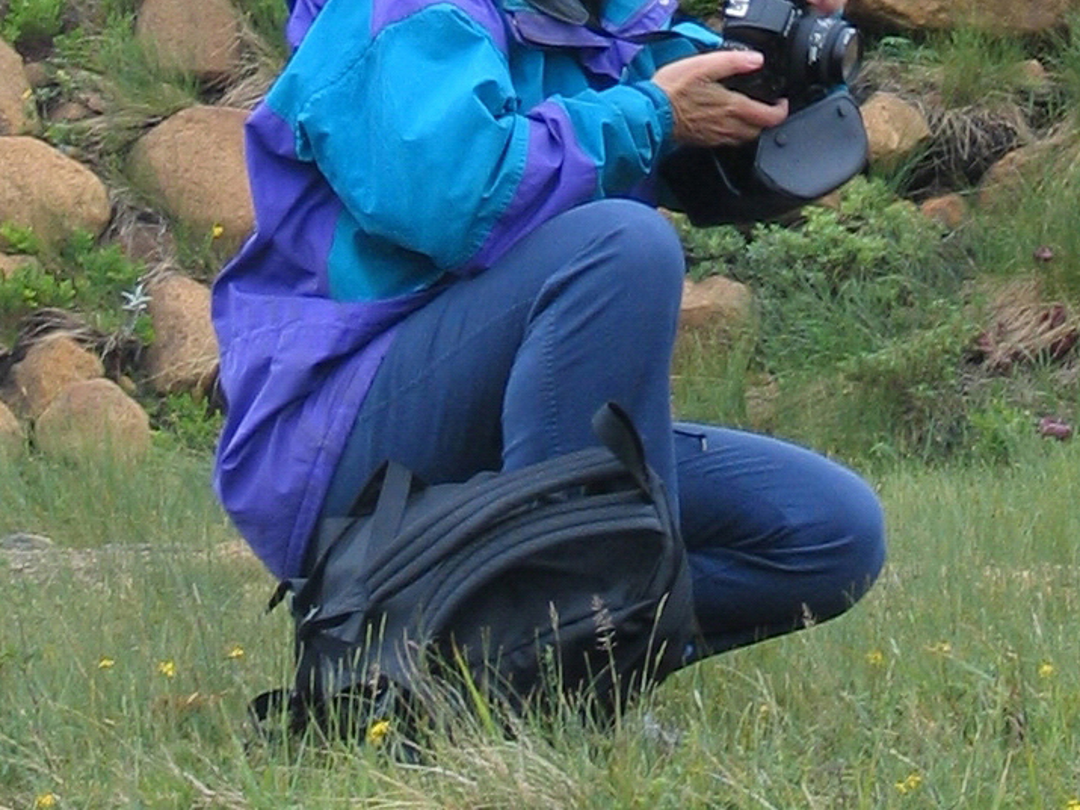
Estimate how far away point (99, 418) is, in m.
15.648
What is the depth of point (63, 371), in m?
16.359
